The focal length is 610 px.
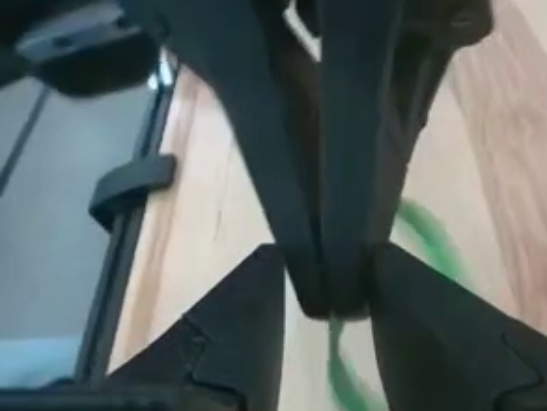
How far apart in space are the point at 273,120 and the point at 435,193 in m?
0.171

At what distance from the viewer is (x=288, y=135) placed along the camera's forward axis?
11.6 cm

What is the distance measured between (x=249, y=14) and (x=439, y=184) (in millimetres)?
177

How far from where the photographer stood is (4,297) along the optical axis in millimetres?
1763

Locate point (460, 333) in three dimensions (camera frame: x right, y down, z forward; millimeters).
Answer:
(22, 15, 73)

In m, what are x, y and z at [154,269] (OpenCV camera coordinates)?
(-0.063, 0.034, 0.323)

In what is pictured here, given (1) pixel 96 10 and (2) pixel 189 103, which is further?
(2) pixel 189 103

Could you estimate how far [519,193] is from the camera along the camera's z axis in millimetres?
251

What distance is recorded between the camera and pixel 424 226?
26.3 centimetres

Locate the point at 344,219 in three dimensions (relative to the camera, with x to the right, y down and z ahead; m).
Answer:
(0.013, 0.002, 0.110)

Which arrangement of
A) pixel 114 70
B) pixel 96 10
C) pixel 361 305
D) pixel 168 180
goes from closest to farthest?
pixel 361 305
pixel 96 10
pixel 114 70
pixel 168 180

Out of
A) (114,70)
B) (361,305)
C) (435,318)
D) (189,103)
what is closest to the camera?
(435,318)

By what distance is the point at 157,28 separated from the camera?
127mm

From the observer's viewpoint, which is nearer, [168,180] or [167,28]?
[167,28]

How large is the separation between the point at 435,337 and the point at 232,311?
2.5 centimetres

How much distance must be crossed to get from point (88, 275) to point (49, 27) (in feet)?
5.156

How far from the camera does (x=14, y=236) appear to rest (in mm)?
1948

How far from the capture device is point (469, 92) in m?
0.300

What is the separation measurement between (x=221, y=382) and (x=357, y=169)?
2.28 inches

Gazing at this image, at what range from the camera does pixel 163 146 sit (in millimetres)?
392

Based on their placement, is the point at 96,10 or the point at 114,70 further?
the point at 114,70

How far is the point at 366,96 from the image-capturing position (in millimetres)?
110
